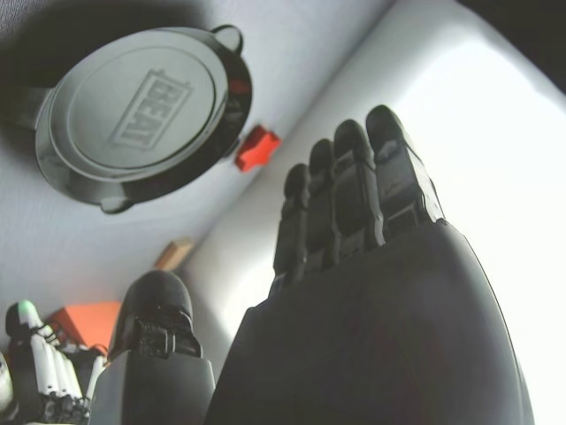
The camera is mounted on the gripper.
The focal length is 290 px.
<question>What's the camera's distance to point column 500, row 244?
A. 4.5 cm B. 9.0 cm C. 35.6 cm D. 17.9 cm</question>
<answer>C</answer>
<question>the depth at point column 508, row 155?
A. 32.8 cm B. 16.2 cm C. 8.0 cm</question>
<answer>A</answer>
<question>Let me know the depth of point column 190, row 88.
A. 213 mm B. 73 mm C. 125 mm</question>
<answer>A</answer>
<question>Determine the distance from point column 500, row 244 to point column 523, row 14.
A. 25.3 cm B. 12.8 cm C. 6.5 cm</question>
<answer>A</answer>
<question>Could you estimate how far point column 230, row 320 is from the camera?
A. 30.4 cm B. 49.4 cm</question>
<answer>B</answer>
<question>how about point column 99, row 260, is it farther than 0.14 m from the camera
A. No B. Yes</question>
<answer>B</answer>
